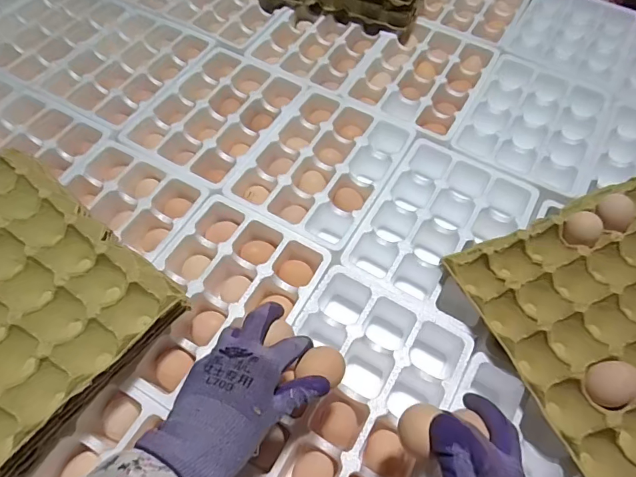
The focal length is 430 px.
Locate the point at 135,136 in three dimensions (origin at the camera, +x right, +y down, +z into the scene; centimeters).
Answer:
(-27.0, -15.1, 62.9)

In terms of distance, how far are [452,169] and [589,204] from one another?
17.6 cm

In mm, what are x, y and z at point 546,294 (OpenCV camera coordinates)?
(259, 63, 483)

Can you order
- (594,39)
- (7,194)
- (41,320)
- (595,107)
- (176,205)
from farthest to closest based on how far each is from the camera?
1. (594,39)
2. (595,107)
3. (176,205)
4. (7,194)
5. (41,320)

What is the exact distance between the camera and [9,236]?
45.8 centimetres

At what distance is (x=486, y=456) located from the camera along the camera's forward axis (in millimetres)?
311

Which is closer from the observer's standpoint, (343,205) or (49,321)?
(49,321)

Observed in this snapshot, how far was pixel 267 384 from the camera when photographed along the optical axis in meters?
0.324

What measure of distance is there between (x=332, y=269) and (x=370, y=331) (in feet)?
0.319

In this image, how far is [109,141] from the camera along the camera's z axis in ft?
2.022

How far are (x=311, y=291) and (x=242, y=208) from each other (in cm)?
14.7

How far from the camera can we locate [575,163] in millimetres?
609

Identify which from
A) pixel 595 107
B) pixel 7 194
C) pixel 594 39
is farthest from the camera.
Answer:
pixel 594 39

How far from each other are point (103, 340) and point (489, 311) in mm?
416

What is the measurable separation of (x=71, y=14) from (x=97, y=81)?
0.647 feet

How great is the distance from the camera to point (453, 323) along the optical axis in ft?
1.592

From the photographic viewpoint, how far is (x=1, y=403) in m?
0.366

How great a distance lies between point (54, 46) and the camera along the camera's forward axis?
721mm

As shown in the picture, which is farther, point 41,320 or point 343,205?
point 343,205

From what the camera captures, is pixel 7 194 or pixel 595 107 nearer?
pixel 7 194

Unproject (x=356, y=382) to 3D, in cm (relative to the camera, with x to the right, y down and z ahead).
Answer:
(4.6, 17.2, 50.8)

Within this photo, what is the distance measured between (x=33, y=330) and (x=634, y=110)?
85.4 cm

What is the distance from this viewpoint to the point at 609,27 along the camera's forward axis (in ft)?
2.515
